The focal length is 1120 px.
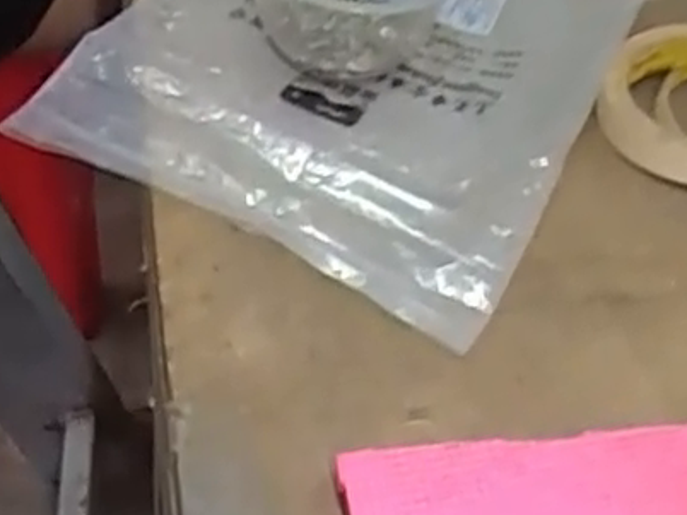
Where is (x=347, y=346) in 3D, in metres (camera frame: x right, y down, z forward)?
(0.002, 0.037, 0.466)

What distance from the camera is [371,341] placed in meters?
0.47

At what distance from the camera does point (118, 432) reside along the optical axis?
114.7 cm

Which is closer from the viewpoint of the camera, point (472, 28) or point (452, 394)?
point (452, 394)

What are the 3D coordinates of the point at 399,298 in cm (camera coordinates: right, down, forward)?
(2.4, 1.7, 47.8)

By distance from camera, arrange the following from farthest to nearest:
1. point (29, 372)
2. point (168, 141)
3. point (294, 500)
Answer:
point (29, 372), point (168, 141), point (294, 500)

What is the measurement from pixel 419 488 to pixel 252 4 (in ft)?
0.97

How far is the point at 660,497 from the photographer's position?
16.68 inches

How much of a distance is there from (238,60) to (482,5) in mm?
141

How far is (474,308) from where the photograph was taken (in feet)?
1.58

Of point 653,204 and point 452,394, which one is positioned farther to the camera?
point 653,204

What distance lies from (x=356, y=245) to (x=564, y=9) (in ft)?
0.64

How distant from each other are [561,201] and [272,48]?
0.17 m

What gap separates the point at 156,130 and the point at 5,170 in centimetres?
64.7

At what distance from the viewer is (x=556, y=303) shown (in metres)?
0.49

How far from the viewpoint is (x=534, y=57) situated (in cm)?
57.9

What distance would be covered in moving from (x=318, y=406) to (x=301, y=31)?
212 mm

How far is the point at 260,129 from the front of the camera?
1.733 ft

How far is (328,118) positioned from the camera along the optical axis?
0.55m

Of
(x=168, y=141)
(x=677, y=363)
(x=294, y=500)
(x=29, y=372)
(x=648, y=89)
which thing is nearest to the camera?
(x=294, y=500)

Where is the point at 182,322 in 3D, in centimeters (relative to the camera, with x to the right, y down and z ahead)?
(-6.6, 2.6, 45.9)

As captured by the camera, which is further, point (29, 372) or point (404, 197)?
point (29, 372)

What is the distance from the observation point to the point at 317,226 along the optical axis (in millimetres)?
501
